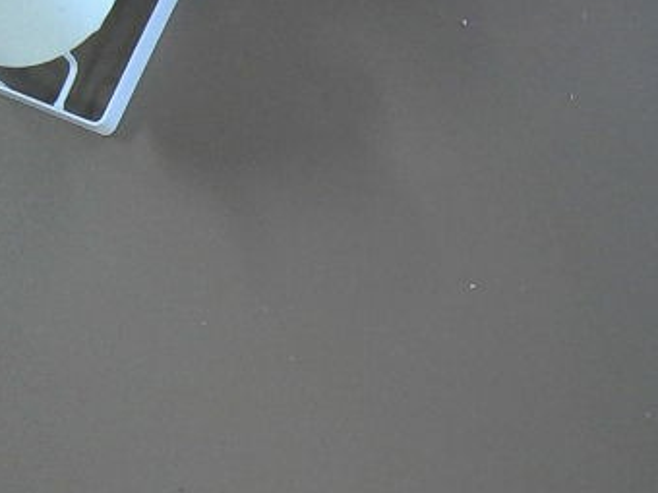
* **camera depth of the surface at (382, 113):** 48cm
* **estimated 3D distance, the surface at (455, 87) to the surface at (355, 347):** 15cm
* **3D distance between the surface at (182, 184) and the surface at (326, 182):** 7cm
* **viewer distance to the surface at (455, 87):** 48cm
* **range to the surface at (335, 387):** 44cm
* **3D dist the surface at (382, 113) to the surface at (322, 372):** 14cm
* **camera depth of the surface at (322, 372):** 45cm
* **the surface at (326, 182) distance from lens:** 47cm
